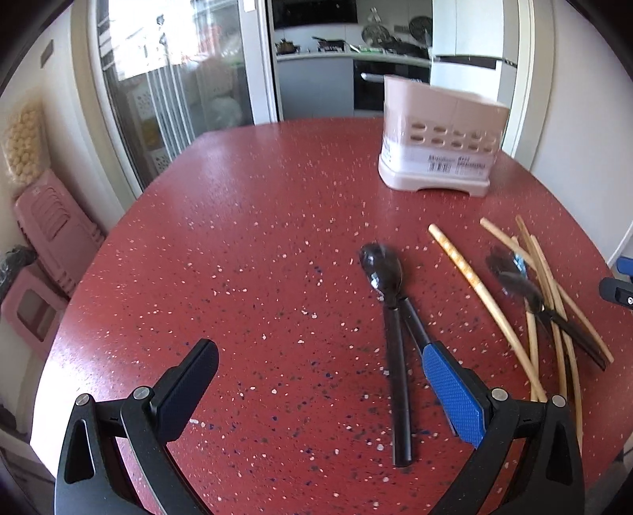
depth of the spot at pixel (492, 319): 150 millimetres
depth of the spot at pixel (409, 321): 154 millimetres
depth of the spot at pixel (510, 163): 354 millimetres
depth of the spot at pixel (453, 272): 182 millimetres
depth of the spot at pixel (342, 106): 1618 millimetres
